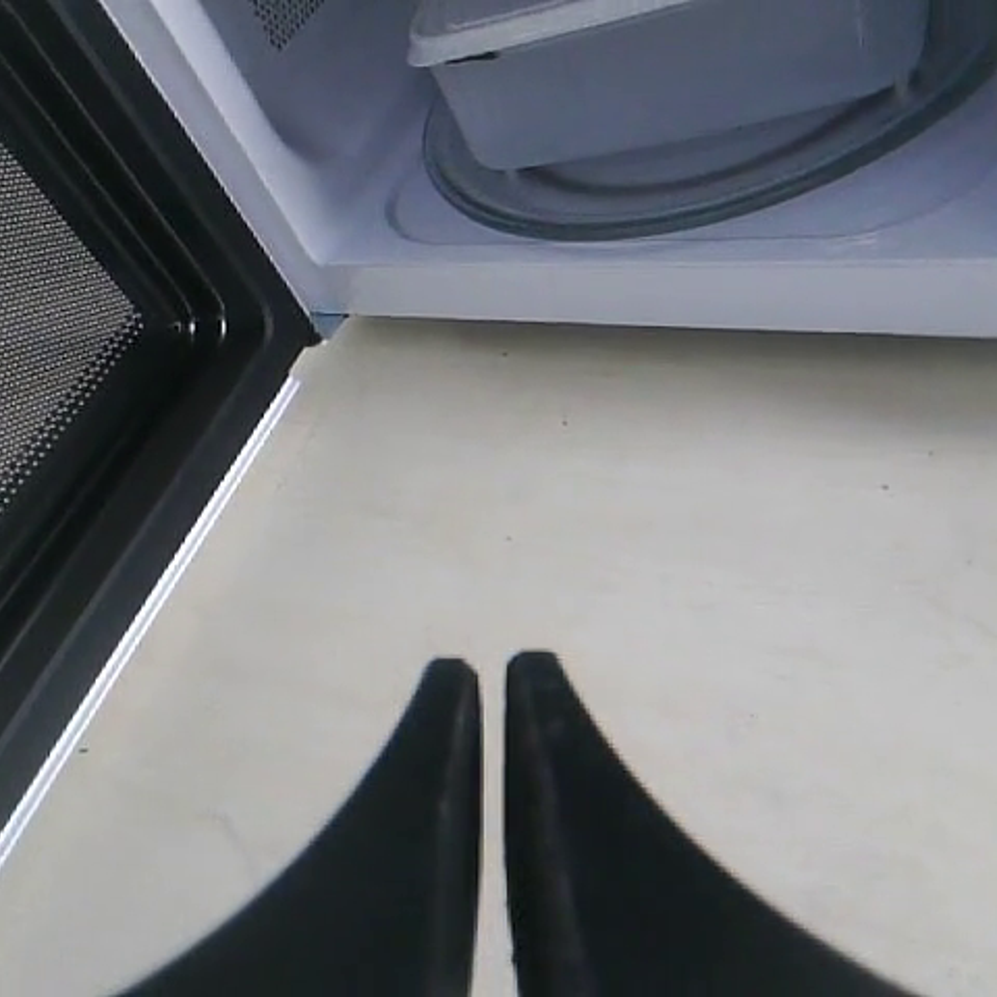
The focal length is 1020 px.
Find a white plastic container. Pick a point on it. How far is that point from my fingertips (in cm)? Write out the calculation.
Where the fingertips would meet: at (482, 726), depth ≈ 12.0 cm
White plastic container: at (547, 82), depth ≈ 37.5 cm
Ahead = object depth - fingertip depth = 37.5 - 12.0 = 25.5 cm
Right of the fingertips ≈ 2.3 cm
Down from the fingertips ≈ -16.8 cm
Straight-line distance = √(ahead² + right² + down²) = √(25.5² + 2.3² + (-16.8)²) = 30.6 cm
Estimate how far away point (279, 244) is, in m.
0.443
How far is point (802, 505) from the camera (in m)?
0.336
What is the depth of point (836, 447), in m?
0.347
